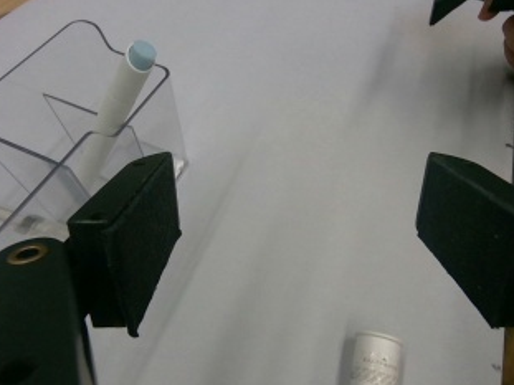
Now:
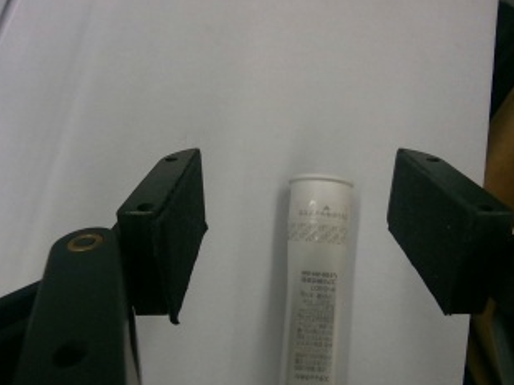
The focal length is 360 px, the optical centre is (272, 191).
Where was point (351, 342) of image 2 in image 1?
out of view
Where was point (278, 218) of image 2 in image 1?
[340, 362]
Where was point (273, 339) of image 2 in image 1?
out of view
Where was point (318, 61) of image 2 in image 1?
[378, 248]
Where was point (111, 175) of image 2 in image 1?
[224, 304]
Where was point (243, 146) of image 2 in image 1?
[320, 300]
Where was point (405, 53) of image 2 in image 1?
hidden
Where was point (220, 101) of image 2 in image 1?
[308, 264]
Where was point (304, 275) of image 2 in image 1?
out of view
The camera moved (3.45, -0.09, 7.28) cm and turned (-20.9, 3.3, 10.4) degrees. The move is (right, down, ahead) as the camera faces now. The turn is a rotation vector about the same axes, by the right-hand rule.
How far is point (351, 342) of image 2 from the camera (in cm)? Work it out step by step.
In image 1: out of view, so can't triangulate
Depth ≈ 15.0 cm
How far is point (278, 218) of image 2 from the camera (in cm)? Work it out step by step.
In image 1: (340, 362)
Lens distortion: small
Without the rotation = (340, 362) rotated by (20.9, -3.3, -10.4) degrees = (329, 208)
Shift in x = 329 − 278 = 51 px
Pixels from centre = 329 − 272 = 57 px
Depth = (focal length × move right − pixels from centre × move ahead) / shift = (360 × 3.45 − 57 × 7.28) / 51 = (1242 − 414.96) / 51 = 827.04 / 51 = 16.2 cm
